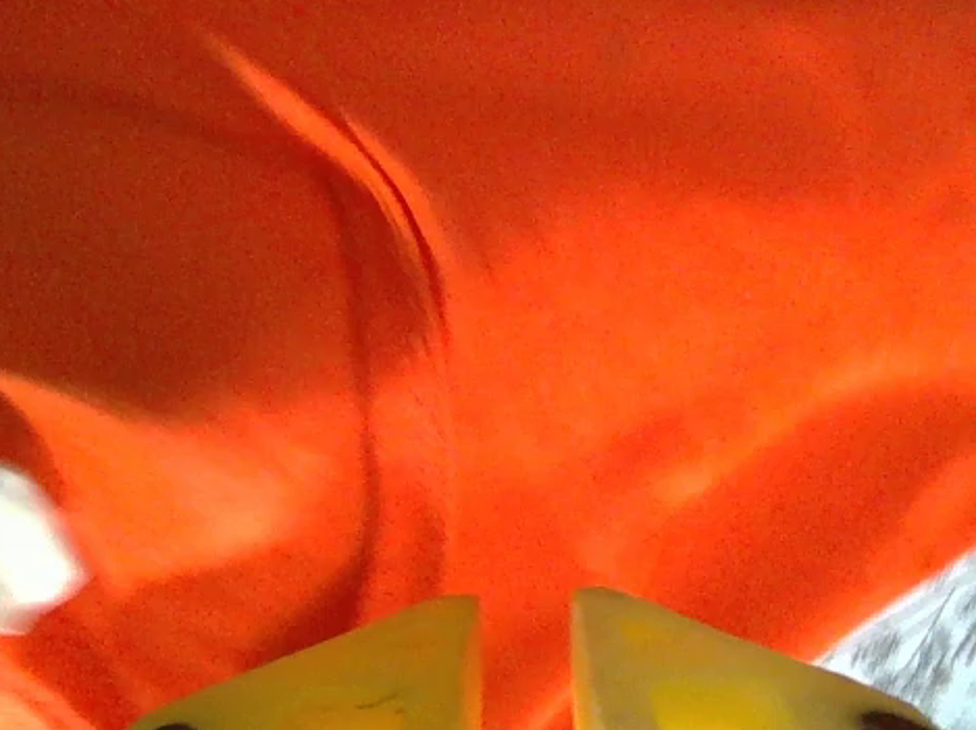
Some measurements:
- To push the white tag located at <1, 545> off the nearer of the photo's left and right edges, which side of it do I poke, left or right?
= right
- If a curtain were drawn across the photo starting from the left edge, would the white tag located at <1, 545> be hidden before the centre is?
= yes
